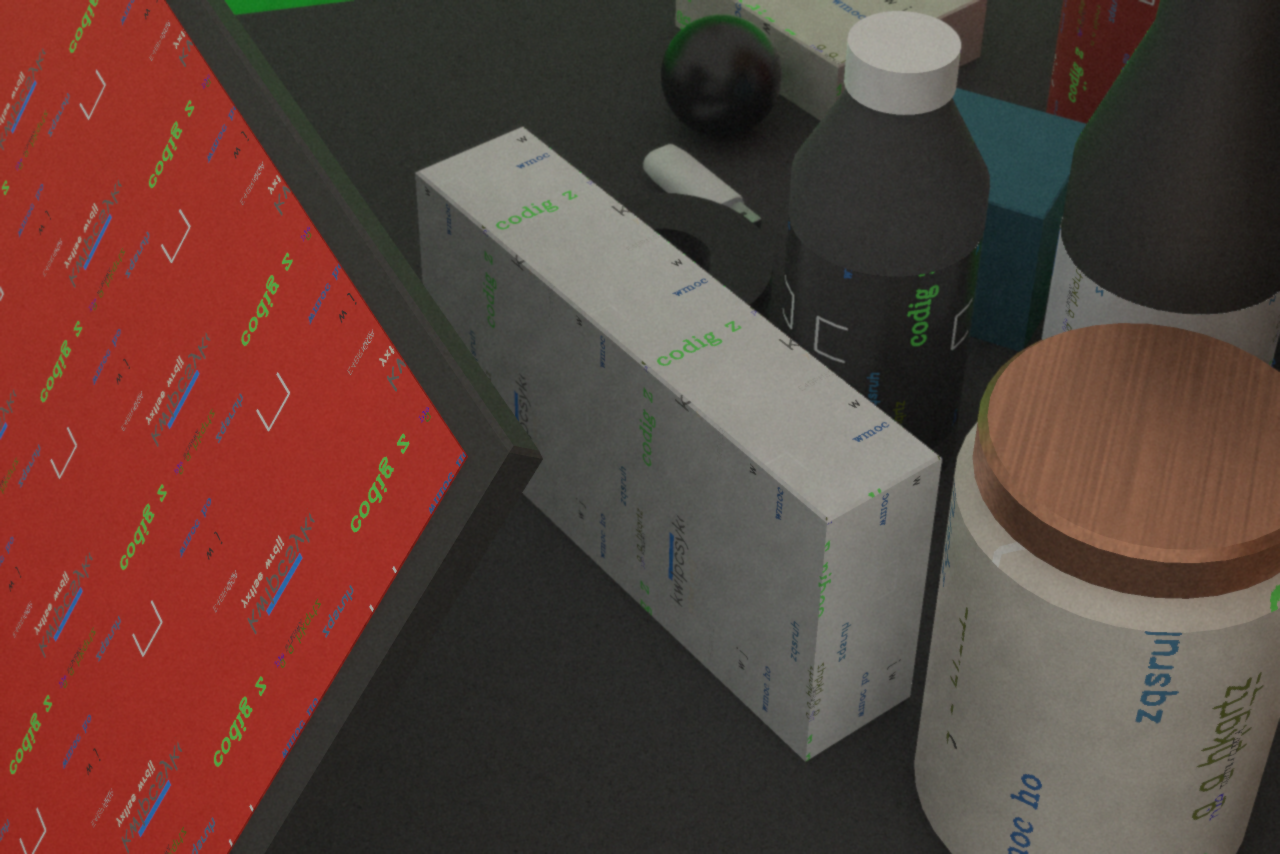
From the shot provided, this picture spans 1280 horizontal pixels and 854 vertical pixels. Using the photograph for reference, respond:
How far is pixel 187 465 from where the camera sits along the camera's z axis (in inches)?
19.56

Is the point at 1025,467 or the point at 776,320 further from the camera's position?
the point at 776,320

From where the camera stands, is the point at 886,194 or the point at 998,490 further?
the point at 886,194

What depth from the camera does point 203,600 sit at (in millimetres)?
484

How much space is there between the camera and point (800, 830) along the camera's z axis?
0.595 meters

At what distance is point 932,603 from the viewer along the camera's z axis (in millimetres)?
655

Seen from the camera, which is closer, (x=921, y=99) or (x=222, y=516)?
(x=222, y=516)

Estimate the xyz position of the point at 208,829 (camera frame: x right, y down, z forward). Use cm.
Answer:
(-8.8, 8.2, 46.8)

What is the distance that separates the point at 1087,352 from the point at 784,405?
8.2 cm

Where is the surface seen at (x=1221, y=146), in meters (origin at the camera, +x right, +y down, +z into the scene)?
(0.138, -0.066, 0.546)

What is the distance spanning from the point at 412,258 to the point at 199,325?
270 mm

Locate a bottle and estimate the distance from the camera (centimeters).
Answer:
(890, 228), 61.9 centimeters

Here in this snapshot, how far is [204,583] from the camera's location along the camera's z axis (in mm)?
484

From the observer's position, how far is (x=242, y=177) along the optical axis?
1.636 feet

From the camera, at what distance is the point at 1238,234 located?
0.555 metres

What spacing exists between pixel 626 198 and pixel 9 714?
302mm

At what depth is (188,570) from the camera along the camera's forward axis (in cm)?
49.0

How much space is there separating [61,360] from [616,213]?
6.52 inches

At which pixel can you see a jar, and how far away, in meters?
(1108, 601), 0.501 meters
